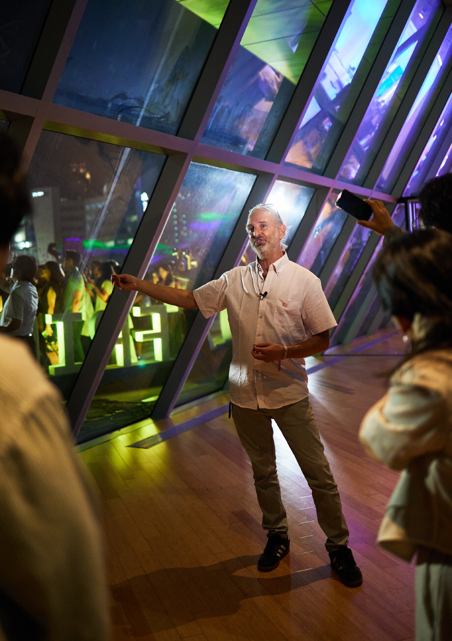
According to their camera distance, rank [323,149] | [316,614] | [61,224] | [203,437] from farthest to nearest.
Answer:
[323,149]
[203,437]
[61,224]
[316,614]

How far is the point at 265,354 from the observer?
2.38 metres

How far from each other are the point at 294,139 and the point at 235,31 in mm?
1940

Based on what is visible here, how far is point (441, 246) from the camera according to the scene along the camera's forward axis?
1.11m

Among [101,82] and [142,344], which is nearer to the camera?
[101,82]

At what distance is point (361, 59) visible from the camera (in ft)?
19.8

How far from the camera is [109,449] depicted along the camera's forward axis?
432cm

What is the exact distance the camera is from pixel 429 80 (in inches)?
305

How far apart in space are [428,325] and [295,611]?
176 centimetres

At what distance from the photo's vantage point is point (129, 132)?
3.22 metres

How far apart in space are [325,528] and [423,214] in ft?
5.40

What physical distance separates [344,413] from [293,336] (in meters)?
3.04

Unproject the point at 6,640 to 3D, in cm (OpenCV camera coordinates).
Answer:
(-34, 50, 76)

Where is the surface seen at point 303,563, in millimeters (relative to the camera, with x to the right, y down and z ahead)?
(415, 1296, 2625)

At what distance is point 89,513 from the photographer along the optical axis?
2.47 feet

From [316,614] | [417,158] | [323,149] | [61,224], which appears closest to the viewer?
[316,614]

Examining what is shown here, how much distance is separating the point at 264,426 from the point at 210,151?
2.33 metres

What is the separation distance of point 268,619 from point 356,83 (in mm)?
6000

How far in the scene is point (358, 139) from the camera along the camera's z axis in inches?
267

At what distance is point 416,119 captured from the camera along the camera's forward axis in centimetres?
808

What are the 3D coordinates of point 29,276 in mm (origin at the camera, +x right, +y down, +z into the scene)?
(-1413, -318, 3545)

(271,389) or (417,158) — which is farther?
(417,158)

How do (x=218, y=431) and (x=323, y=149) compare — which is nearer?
(x=218, y=431)
